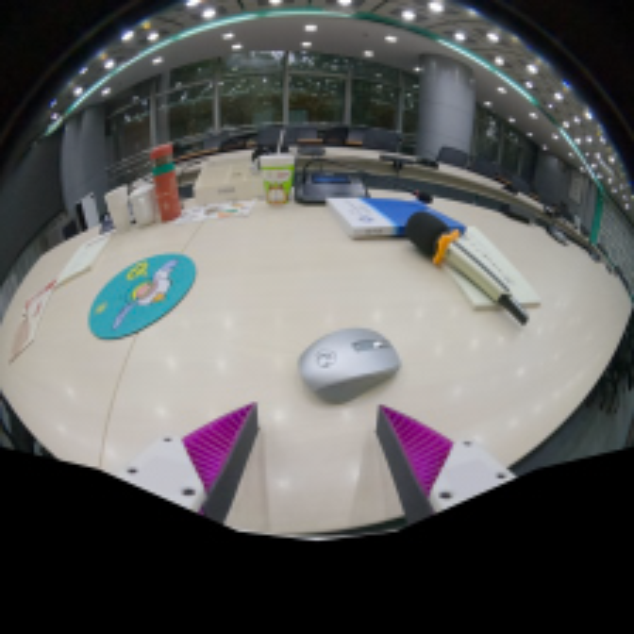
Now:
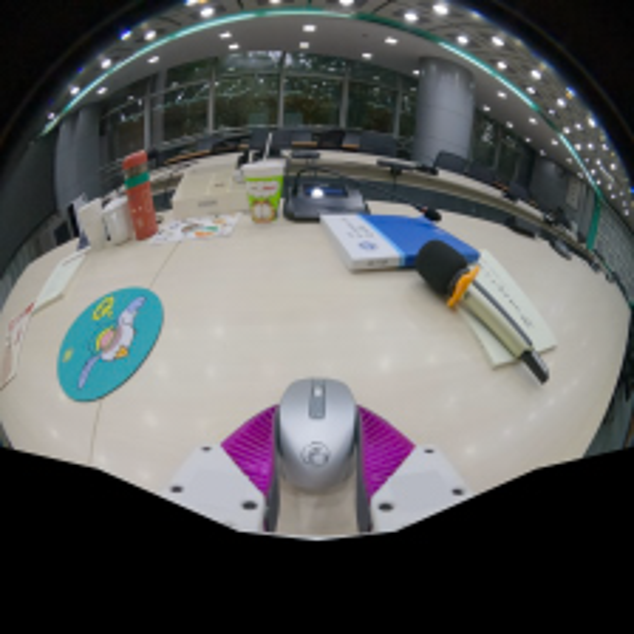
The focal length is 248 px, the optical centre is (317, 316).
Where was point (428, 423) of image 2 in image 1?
[416, 340]
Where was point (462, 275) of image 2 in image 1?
[443, 236]
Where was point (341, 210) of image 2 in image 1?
[344, 195]
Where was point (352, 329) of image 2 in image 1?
[352, 276]
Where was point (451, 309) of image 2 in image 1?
[437, 266]
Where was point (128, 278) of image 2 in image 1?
[159, 249]
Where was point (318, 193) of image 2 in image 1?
[324, 181]
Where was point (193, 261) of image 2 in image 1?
[219, 234]
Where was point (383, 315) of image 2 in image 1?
[378, 268]
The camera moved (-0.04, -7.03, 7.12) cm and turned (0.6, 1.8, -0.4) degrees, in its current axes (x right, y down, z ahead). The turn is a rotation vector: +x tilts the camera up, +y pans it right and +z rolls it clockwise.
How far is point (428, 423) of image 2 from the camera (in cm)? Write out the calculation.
Same point in image 1: (416, 340)
Lens distortion: too large to triangulate
Depth by eye ~ 20.3 cm
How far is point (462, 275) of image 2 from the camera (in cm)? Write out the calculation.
Same point in image 1: (443, 236)
Lens distortion: too large to triangulate
Depth by eye ~ 29.6 cm
